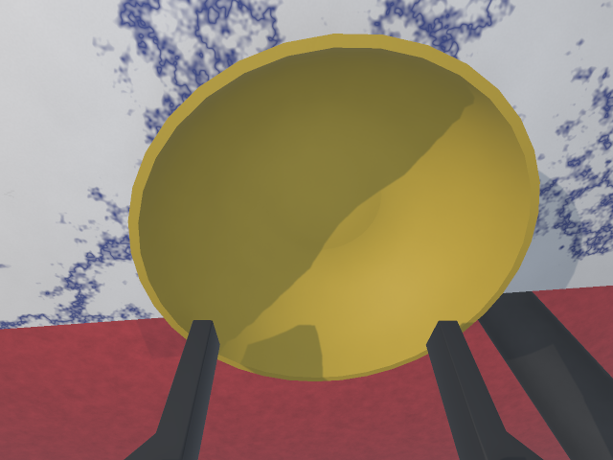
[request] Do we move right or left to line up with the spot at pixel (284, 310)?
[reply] left
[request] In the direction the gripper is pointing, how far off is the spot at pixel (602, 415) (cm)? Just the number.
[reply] 5.2
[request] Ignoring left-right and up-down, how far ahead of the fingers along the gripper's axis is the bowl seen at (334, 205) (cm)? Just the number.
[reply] 5.7
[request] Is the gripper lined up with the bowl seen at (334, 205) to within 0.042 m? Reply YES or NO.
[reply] YES
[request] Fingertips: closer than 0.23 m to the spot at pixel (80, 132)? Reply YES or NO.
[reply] YES
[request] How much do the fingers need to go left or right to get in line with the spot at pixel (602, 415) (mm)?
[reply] 296 to the right
